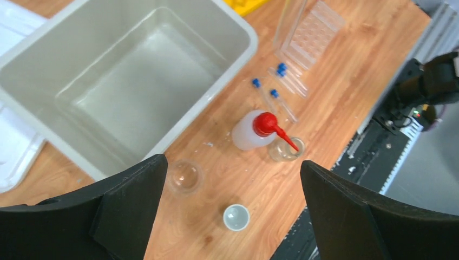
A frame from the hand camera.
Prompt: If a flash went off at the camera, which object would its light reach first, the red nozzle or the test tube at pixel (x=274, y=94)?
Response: the red nozzle

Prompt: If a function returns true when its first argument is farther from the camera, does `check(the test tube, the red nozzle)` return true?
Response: yes

